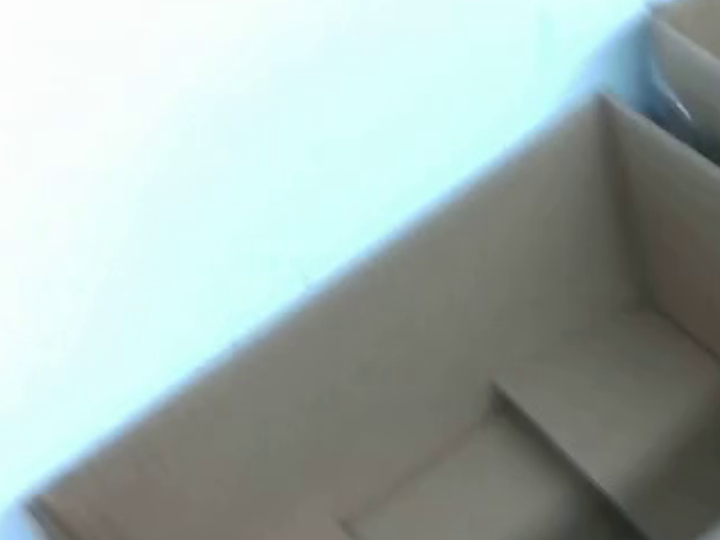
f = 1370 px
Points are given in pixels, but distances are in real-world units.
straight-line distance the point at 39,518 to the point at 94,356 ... 7 centimetres
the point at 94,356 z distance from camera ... 57 centimetres
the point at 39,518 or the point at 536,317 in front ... the point at 39,518
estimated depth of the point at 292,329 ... 58 centimetres
